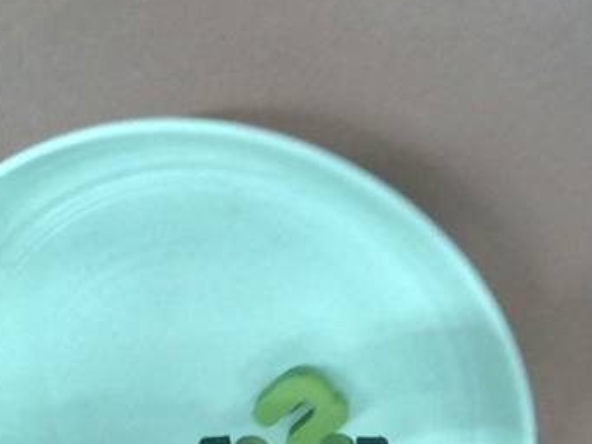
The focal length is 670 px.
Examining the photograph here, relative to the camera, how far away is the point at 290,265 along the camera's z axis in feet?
0.662

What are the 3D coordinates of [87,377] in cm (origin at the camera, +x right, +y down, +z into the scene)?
(-6.7, 5.0, 21.9)

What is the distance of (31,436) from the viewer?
22.4 centimetres

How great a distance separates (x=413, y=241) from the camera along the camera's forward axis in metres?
0.182

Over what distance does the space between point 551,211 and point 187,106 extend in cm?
11.4

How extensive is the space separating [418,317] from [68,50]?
0.131m

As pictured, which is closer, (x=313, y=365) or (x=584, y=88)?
(x=584, y=88)

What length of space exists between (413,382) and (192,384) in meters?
0.070

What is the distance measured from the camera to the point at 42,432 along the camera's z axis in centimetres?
22.4

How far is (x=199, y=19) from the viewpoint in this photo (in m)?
0.196

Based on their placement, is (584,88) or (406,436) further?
(406,436)

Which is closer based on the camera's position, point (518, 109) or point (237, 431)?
point (518, 109)

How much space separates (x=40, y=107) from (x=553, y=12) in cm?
15.4

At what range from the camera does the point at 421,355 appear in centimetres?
20.1

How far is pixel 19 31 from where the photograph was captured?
0.667ft

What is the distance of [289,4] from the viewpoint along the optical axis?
19.2 centimetres

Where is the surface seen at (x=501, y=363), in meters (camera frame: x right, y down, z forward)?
(0.057, 0.039, 0.182)

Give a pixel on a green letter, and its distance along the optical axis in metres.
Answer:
[299,406], 0.210 metres
